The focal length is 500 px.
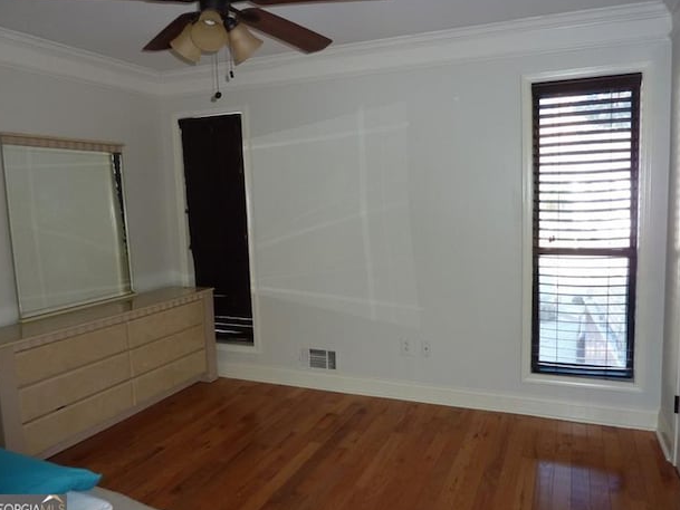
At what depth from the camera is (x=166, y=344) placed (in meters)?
3.60

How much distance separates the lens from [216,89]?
394 centimetres

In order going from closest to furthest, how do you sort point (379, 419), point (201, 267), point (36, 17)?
point (36, 17) → point (379, 419) → point (201, 267)

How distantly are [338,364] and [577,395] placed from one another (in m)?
1.63

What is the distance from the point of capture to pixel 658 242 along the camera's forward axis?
2.88m

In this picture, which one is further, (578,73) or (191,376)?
(191,376)

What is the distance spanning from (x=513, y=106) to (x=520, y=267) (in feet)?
3.31

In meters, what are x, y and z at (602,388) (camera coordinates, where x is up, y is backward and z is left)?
(-0.83, -3.10, -1.62)

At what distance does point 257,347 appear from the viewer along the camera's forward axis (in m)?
4.04

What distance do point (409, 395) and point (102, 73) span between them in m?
3.18

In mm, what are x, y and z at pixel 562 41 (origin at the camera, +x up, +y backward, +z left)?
(1273, -2983, -1326)

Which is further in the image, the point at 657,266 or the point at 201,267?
the point at 201,267

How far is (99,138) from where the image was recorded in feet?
11.9

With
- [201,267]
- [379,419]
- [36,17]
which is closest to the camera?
[36,17]

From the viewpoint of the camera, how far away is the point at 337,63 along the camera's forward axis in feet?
11.6

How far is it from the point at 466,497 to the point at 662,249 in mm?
1785

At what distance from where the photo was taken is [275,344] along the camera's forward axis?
3.97 metres

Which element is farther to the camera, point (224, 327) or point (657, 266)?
point (224, 327)

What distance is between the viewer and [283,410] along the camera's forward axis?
349 centimetres

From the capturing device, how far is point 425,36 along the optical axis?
3.22 meters

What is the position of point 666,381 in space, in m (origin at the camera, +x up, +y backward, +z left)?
(-0.72, -2.84, -1.85)

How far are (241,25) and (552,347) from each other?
2623 millimetres

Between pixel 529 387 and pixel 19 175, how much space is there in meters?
3.48
